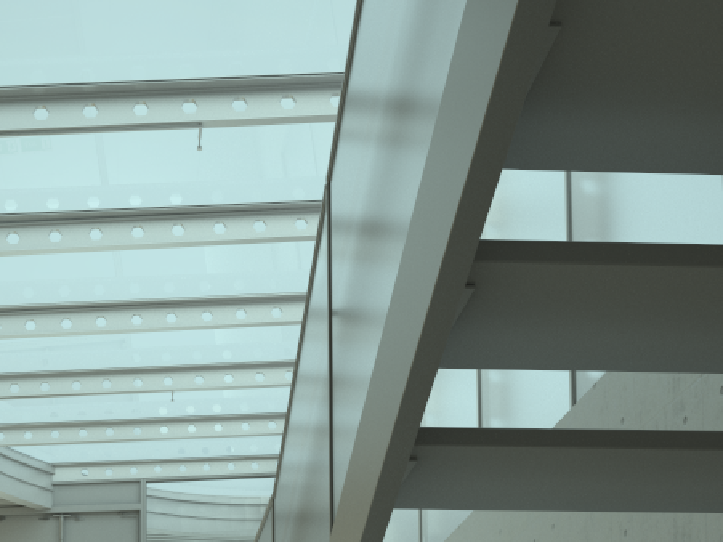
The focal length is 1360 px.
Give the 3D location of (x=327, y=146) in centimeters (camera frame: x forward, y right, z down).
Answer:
(999, -24, -78)

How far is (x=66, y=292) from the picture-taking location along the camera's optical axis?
38.5 ft

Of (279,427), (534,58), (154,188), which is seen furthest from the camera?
(279,427)

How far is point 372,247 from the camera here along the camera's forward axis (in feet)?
10.2

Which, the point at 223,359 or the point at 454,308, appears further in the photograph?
the point at 223,359

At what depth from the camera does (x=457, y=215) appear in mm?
2267

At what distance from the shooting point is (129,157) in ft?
32.1

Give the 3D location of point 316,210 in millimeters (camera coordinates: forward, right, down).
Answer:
(10807, -339, -412)

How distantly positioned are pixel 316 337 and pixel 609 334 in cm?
135

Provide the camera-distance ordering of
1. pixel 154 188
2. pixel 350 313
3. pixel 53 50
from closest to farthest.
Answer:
pixel 350 313 → pixel 53 50 → pixel 154 188

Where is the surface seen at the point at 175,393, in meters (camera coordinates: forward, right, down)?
(14.49, -1.90, 1.18)

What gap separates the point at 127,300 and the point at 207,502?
5.31 metres

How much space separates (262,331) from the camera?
1305 cm

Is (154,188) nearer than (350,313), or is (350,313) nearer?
(350,313)

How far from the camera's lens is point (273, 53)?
886 cm

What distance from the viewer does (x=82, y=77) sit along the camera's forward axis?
8.80 meters

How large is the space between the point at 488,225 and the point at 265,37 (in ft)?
5.45

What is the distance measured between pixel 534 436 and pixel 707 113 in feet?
2.41

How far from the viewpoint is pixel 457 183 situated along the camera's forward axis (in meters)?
2.27

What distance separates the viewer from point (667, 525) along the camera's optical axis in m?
5.39

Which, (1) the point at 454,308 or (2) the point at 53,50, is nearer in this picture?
(1) the point at 454,308

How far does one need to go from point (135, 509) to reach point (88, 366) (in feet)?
11.9

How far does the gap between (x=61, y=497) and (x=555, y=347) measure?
47.4ft
